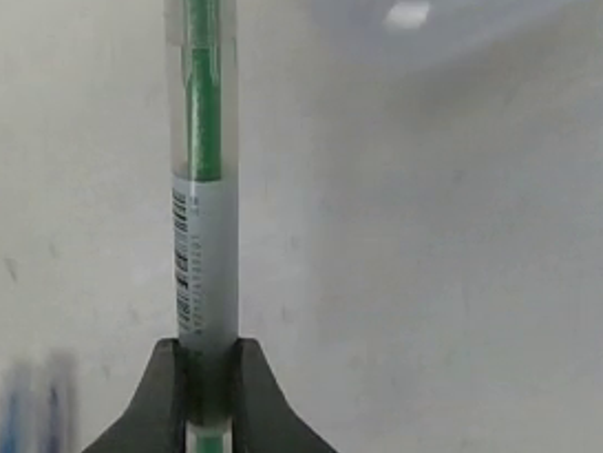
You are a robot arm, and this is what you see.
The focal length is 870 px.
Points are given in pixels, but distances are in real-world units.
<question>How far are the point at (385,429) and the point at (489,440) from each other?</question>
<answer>2.6 cm</answer>
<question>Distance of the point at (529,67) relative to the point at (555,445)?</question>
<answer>9.4 cm</answer>
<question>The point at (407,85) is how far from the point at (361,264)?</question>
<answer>4.4 cm</answer>
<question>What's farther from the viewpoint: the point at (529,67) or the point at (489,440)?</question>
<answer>the point at (489,440)</answer>
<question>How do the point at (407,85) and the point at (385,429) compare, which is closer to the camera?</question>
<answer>the point at (407,85)</answer>
